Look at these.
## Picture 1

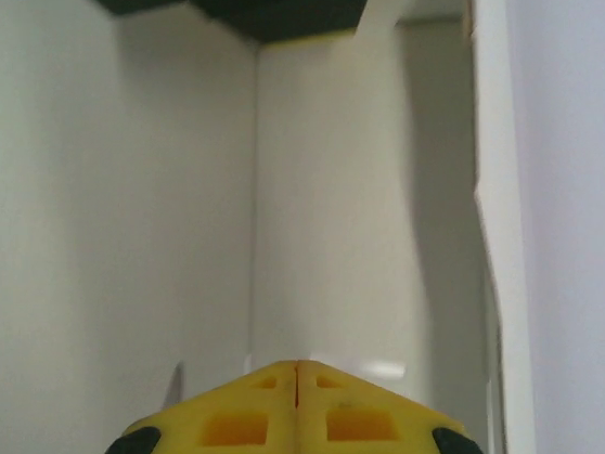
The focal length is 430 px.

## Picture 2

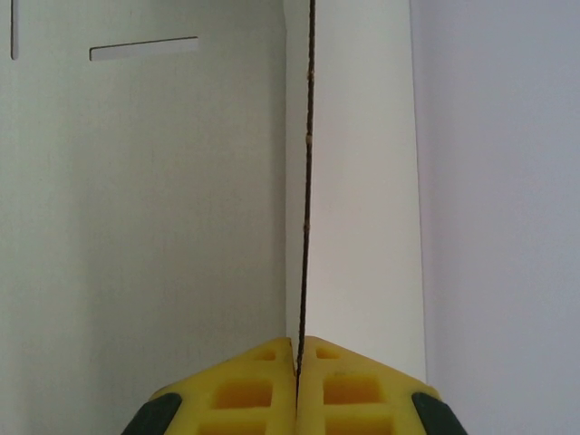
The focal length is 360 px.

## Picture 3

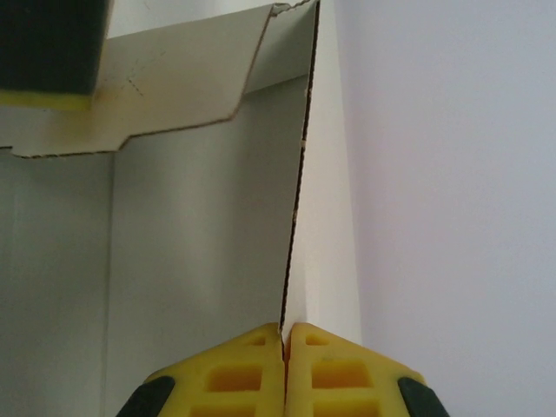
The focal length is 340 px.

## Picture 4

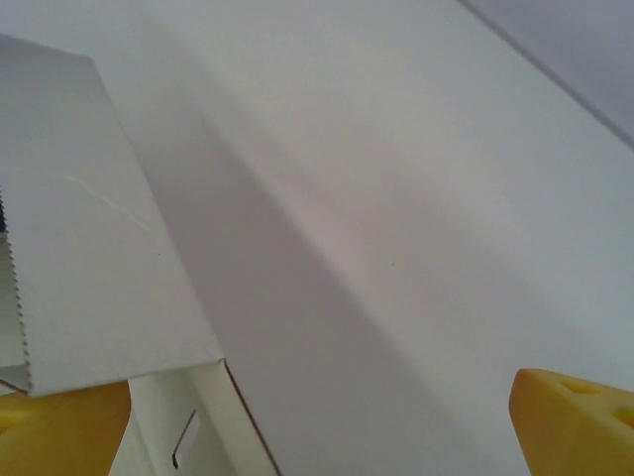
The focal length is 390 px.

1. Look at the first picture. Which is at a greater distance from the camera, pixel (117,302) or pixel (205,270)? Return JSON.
{"value": "pixel (205,270)"}
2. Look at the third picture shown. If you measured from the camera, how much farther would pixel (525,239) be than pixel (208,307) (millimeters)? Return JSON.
{"value_mm": 338}
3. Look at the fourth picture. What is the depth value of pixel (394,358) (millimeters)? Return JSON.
{"value_mm": 252}
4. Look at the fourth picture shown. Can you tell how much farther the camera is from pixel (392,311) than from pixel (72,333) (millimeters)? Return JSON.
{"value_mm": 186}
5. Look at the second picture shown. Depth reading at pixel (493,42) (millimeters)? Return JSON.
{"value_mm": 477}
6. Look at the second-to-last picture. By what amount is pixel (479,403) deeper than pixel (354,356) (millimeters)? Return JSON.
{"value_mm": 520}
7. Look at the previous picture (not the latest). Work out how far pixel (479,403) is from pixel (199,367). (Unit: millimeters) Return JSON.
{"value_mm": 712}
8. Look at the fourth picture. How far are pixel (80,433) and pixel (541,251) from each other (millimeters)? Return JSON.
{"value_mm": 335}
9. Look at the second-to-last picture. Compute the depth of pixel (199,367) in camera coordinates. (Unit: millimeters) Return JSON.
{"value_mm": 68}
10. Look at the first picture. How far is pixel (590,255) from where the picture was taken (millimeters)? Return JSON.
{"value_mm": 498}
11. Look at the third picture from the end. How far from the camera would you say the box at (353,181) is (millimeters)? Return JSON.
{"value_mm": 364}
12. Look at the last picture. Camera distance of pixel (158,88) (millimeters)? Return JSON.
{"value_mm": 308}
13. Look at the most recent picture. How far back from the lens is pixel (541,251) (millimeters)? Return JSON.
{"value_mm": 317}
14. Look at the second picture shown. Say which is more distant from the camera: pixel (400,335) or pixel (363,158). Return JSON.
{"value": "pixel (400,335)"}
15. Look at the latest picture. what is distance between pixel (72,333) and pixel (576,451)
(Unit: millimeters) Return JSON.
{"value_mm": 102}
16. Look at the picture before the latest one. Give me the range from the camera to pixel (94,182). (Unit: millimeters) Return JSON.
{"value_mm": 143}
